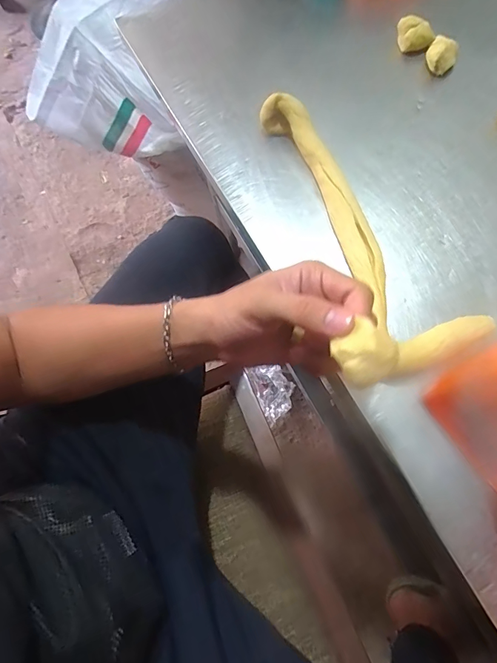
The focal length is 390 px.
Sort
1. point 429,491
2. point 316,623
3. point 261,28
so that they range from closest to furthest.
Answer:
point 429,491 → point 261,28 → point 316,623

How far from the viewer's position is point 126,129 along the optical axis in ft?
2.366

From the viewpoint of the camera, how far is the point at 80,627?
349 millimetres

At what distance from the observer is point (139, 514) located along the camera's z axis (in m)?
0.445

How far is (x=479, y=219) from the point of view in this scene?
386mm

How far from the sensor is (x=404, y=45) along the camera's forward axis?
46.1 centimetres

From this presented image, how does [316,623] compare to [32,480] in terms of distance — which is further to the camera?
[316,623]

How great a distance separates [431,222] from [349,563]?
82.8 centimetres

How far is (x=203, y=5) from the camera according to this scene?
1.631ft

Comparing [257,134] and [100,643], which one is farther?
[257,134]

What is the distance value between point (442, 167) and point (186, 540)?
0.498 metres

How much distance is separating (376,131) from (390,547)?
2.884 feet

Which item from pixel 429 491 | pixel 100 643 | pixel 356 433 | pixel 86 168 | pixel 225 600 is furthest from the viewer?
pixel 86 168

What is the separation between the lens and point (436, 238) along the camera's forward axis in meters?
0.380

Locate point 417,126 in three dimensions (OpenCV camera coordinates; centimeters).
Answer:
(19.6, -23.7, 42.8)

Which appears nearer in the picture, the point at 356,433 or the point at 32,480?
the point at 32,480

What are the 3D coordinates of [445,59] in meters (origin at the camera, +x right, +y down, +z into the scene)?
(0.236, -0.326, 0.438)

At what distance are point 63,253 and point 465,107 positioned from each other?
3.995 feet

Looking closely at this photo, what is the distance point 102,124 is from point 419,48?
55.7 cm

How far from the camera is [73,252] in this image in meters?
1.295

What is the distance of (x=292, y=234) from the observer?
0.399 m

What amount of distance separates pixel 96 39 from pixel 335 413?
0.964 m

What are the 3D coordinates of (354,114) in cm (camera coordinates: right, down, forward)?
(12.1, -24.8, 42.6)
